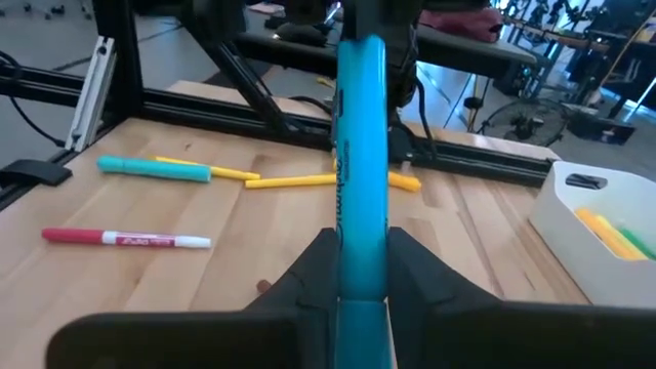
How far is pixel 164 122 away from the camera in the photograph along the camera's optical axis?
48.4 cm

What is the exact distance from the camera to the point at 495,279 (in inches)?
13.32

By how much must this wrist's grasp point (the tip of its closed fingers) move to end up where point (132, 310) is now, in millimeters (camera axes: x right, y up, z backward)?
(-153, -73, -135)

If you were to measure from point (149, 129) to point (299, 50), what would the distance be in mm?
413

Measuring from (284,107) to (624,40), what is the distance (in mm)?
4367

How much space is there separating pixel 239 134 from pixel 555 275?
435 mm

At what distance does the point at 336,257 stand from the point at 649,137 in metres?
5.195

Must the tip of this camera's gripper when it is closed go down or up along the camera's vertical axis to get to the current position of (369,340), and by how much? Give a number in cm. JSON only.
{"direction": "down", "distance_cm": 2.2}

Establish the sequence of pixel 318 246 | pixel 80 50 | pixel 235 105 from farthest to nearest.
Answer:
1. pixel 80 50
2. pixel 235 105
3. pixel 318 246

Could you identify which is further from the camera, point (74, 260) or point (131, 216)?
point (131, 216)

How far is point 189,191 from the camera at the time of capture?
0.367 meters

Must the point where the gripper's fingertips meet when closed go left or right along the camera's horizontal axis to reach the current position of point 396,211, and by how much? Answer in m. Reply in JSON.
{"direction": "right", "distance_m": 0.076}

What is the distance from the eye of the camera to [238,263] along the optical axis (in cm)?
29.7

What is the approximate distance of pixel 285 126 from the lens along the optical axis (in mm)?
488

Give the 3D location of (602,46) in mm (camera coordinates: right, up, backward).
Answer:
(2944, 1489, -3503)

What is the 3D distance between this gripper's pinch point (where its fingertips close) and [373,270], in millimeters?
18

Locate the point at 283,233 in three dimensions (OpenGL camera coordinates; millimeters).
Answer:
(-42, -47, -339)

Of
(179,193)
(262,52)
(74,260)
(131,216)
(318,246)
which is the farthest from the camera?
(262,52)

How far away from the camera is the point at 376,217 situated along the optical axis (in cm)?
9.7

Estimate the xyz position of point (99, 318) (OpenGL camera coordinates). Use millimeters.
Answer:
(-23, -14, -34)

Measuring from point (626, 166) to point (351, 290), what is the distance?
3.898 metres

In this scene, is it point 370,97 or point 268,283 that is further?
point 268,283

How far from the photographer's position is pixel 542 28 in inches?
152.53

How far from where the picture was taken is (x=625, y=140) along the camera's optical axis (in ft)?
11.157

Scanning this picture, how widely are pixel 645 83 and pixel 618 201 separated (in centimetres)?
451.1

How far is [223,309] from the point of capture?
0.258 m

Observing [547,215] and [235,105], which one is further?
[235,105]
